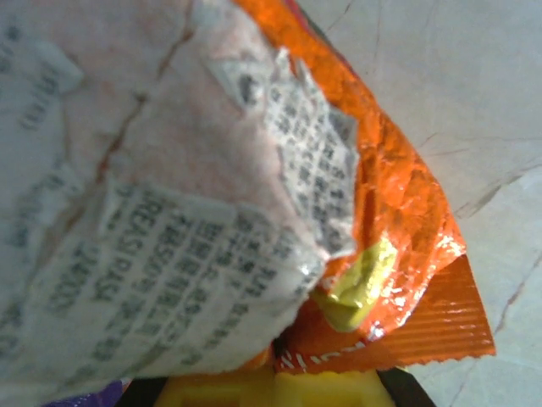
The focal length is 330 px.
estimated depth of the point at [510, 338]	3.1 inches
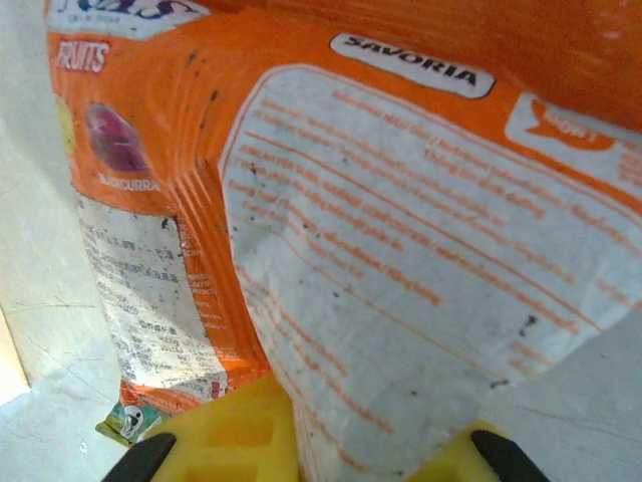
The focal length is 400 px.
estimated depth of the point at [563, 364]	3.8 inches
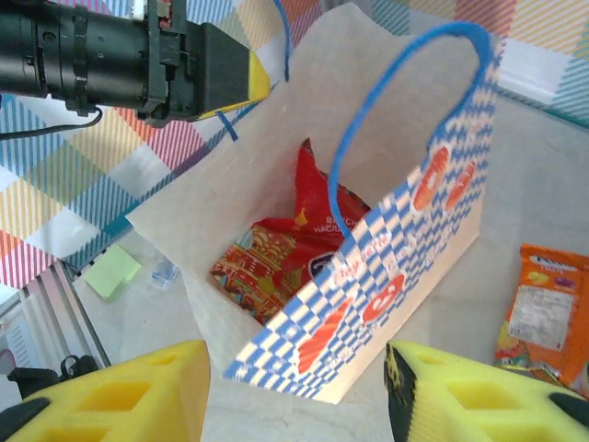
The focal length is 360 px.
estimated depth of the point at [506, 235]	18.0 inches
